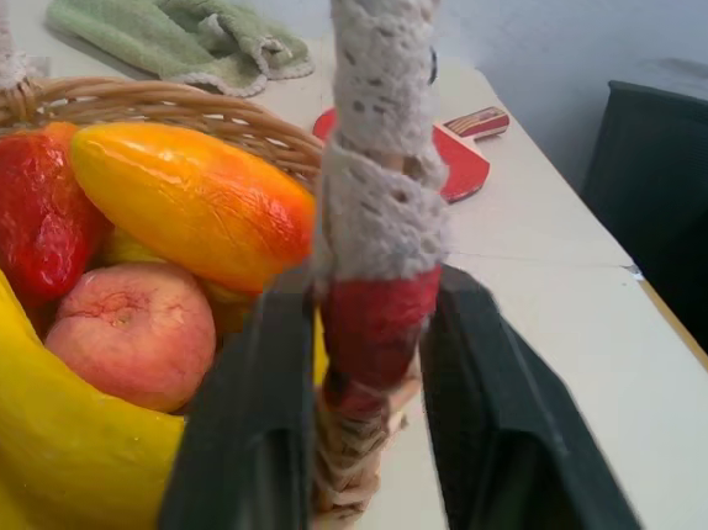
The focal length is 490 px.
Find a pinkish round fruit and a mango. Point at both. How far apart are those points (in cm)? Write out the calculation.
Pinkish round fruit: at (135, 329), depth ≈ 15.8 cm
Mango: at (206, 203), depth ≈ 17.0 cm
Difference across the image ≈ 4.6 cm
Depth difference = 17.0 − 15.8 = 1.2 cm
Straight-line distance = √(difference across the image² + depth difference²) = √(4.6² + 1.2²) = 4.8 cm
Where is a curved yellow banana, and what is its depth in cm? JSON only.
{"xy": [90, 452], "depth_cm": 12.2}
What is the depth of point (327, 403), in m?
0.087
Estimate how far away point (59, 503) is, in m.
0.126
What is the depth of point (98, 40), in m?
0.478
